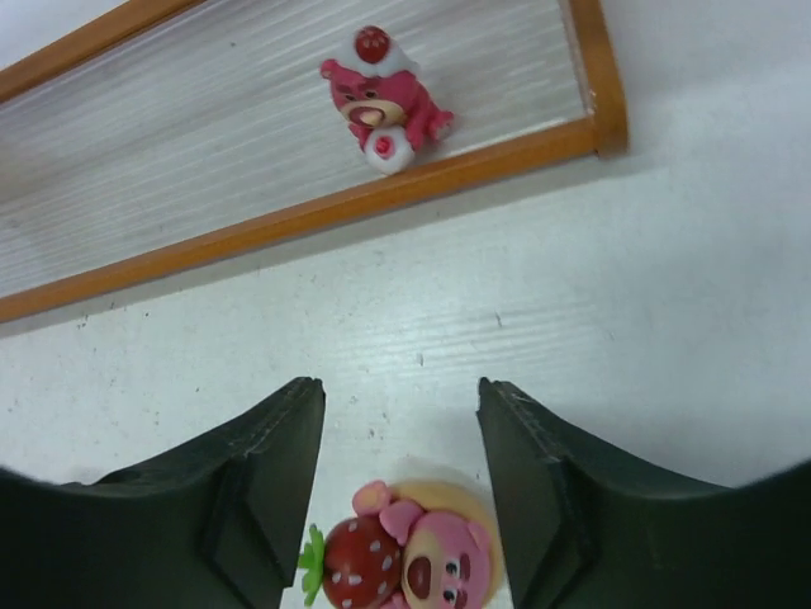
After a quarter turn clockwise of the image, which of the pink bear @ (446, 546) or the strawberry bear toy @ (393, 114) lies closer to the left edge?
Answer: the pink bear
Using top-left origin pixel coordinates, which of the strawberry bear toy @ (393, 114) or the pink bear @ (446, 546) has the minimum vertical coordinate?
Answer: the strawberry bear toy
